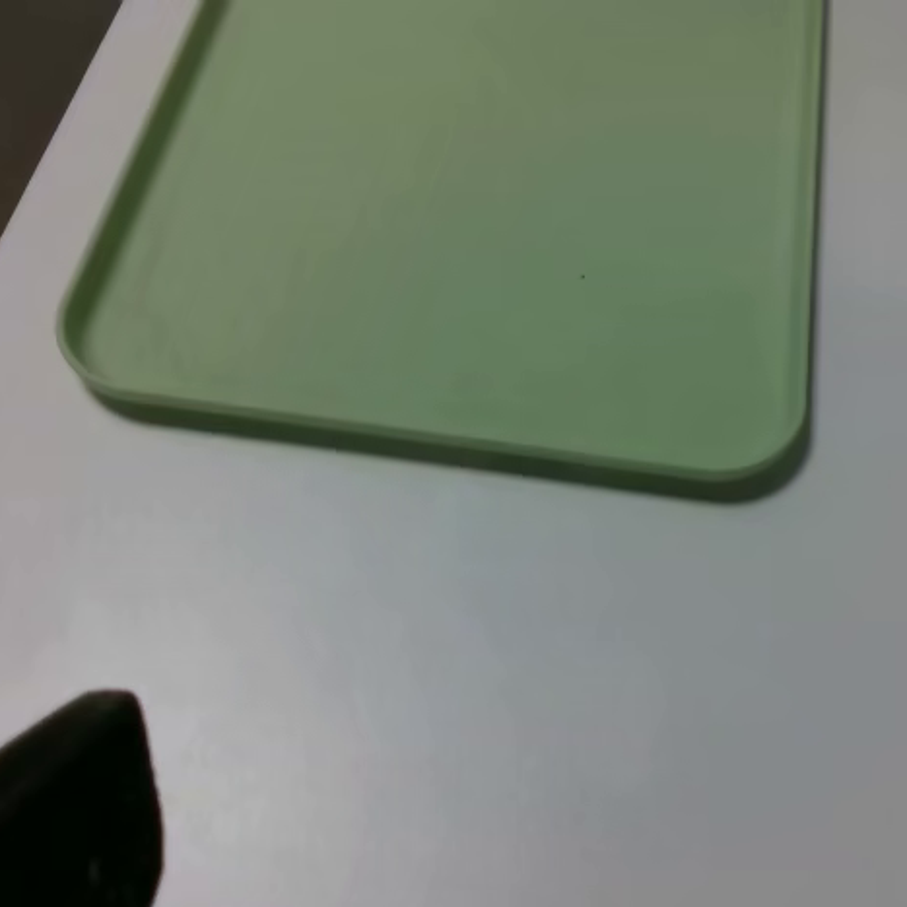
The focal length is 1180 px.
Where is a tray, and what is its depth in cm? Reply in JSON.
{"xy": [469, 216], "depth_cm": 46.4}
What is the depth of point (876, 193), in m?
0.487
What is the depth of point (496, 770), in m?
0.350
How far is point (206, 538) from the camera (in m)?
0.385
